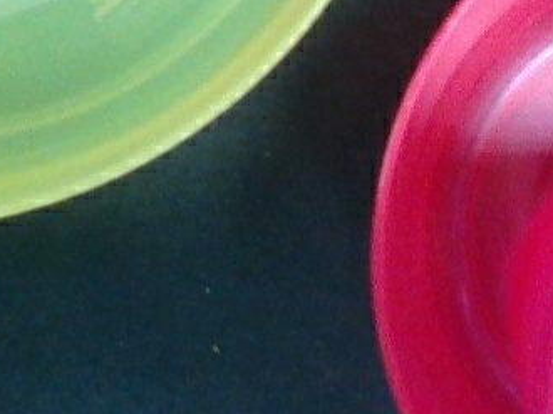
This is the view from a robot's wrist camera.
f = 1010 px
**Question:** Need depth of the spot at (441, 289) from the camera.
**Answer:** 182 mm

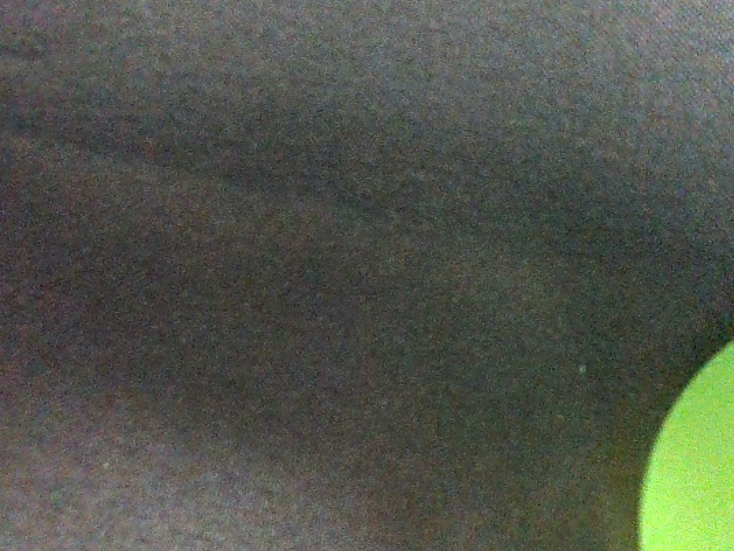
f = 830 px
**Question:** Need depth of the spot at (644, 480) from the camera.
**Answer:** 116 mm

